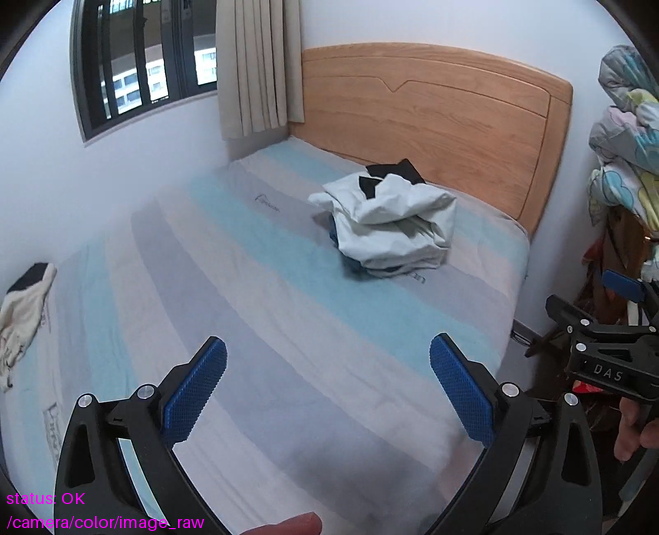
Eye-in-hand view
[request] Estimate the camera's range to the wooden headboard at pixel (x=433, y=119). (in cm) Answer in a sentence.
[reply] The z-distance from the camera to the wooden headboard at pixel (x=433, y=119) is 73.8 cm.
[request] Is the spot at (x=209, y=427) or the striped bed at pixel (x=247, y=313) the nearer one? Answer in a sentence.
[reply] The nearer to the camera, of the spot at (x=209, y=427) and the striped bed at pixel (x=247, y=313), is the spot at (x=209, y=427).
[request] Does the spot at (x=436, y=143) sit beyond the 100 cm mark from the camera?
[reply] No.
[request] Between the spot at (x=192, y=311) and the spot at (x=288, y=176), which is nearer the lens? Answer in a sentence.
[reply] From the camera's viewpoint, the closer of the spot at (x=288, y=176) and the spot at (x=192, y=311) is the spot at (x=192, y=311).
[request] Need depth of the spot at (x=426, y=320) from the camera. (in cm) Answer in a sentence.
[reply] Relative to the camera, the spot at (x=426, y=320) sits at a depth of 48.9 cm.
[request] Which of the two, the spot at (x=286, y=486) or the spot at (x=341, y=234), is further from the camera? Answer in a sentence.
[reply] From the camera's viewpoint, the farther of the spot at (x=286, y=486) and the spot at (x=341, y=234) is the spot at (x=341, y=234).
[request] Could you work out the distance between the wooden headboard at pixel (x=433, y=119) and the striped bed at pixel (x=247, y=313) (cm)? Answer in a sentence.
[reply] distance from the wooden headboard at pixel (x=433, y=119) to the striped bed at pixel (x=247, y=313) is roughly 86.8 cm
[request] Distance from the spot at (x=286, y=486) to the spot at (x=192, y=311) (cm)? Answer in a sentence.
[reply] The straight-line distance between the spot at (x=192, y=311) and the spot at (x=286, y=486) is 42.6 cm.
